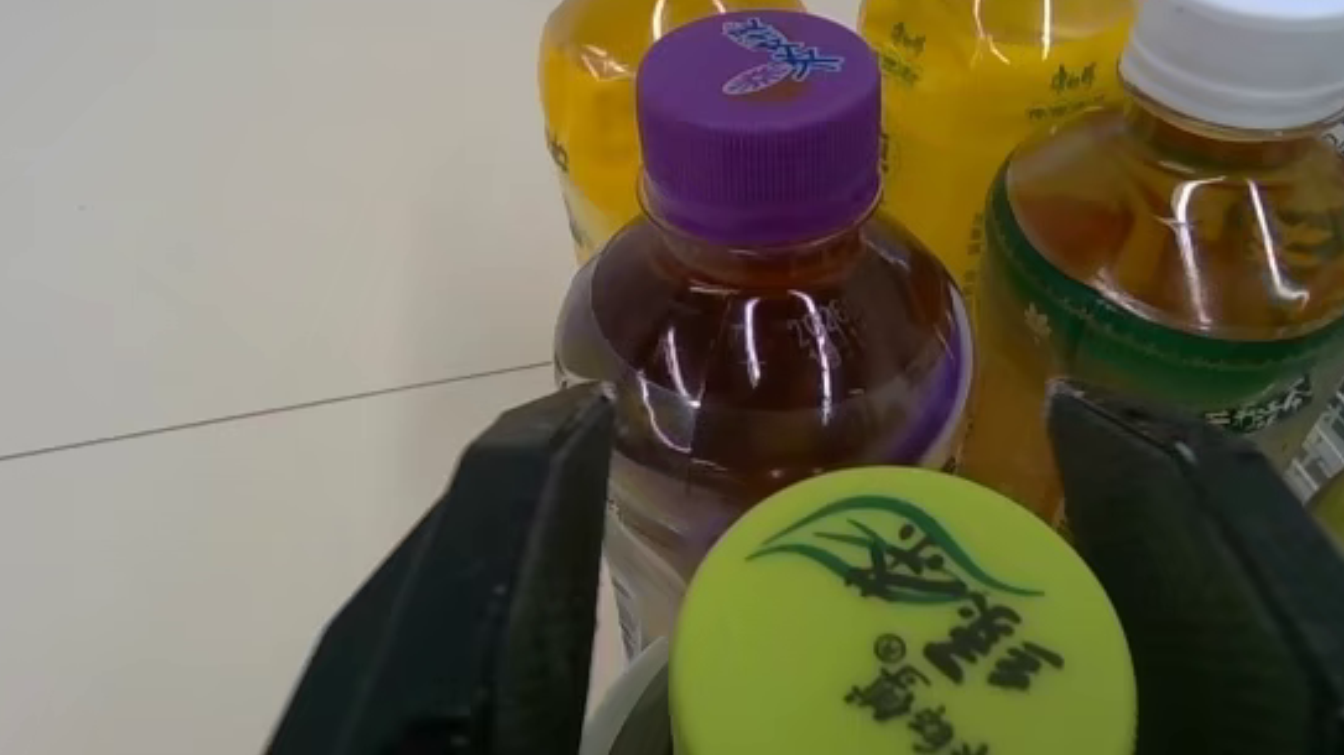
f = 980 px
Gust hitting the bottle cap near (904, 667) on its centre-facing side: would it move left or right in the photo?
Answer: right
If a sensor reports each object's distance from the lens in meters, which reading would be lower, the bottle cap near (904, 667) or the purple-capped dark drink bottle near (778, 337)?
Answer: the bottle cap
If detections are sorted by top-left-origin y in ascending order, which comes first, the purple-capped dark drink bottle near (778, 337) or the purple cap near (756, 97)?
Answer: the purple cap
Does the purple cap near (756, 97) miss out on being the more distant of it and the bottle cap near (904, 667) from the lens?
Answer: no
